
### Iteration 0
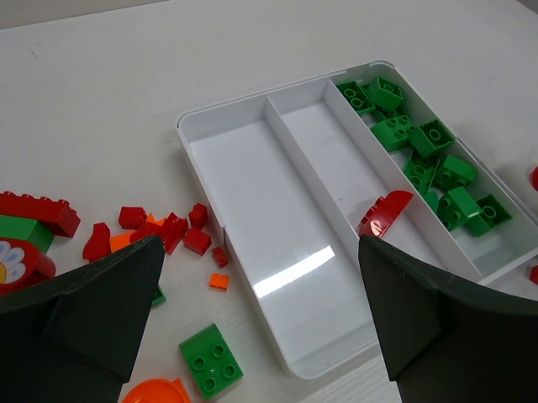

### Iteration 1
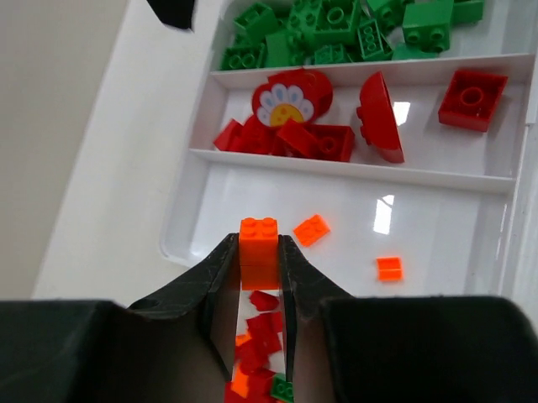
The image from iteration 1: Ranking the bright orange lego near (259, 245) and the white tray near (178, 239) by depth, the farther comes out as the white tray.
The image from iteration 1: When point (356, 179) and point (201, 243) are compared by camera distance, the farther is point (201, 243).
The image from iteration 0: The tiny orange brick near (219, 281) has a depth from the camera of 29 cm.
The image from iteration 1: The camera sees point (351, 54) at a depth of 27 cm.
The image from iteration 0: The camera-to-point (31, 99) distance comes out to 37 cm.
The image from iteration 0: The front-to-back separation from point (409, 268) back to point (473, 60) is 40 cm.
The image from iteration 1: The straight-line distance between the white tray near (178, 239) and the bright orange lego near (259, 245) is 21 cm.
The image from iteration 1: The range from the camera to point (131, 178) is 42 cm.
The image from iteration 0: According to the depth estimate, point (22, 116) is 36 cm from the camera.
